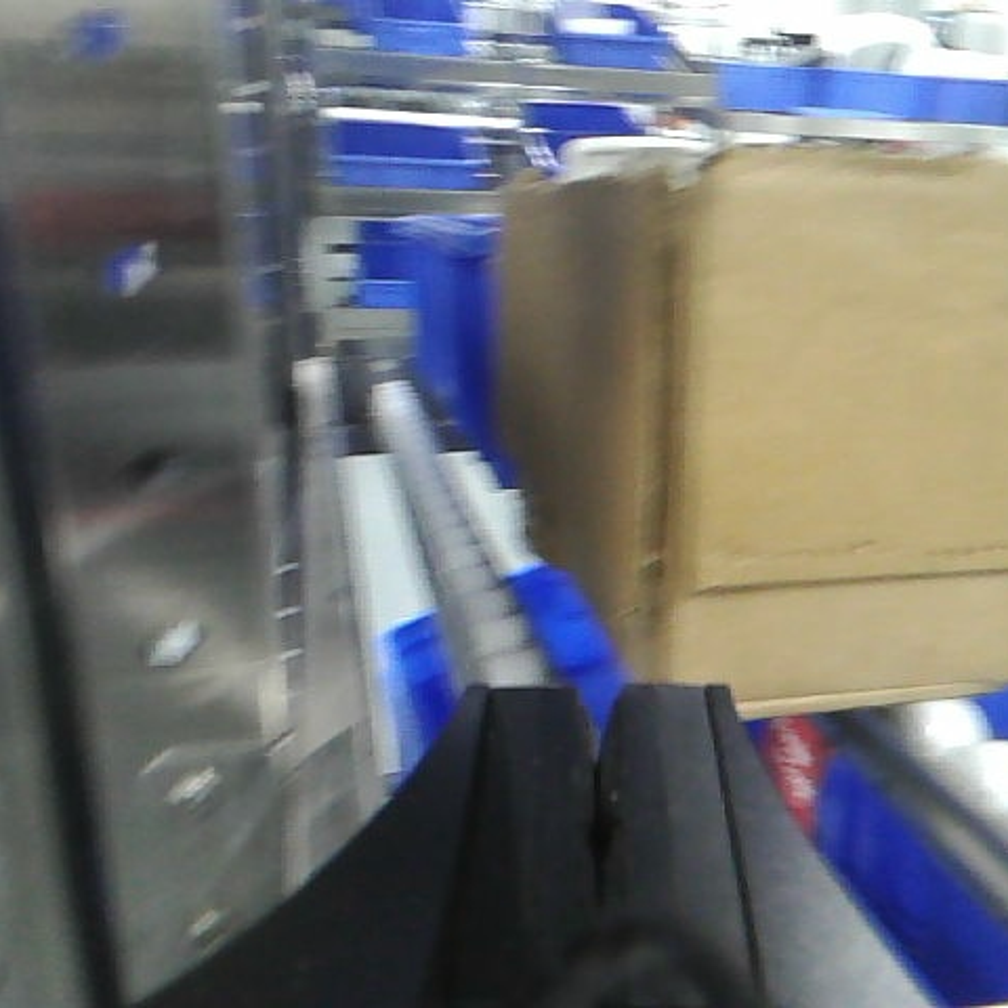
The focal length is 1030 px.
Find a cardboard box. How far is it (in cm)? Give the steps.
Pixel: (868, 429)
Edges: (886, 160), (886, 700)
Apparent span = 700 - 160 = 540 px
True span: about 18.2 cm
Distance from the camera = focal length * true span / apparent span = 1030 * 18.2 / 540 = 34.7 cm
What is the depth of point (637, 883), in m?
0.077
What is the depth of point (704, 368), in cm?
31.0
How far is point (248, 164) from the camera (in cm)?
23.5
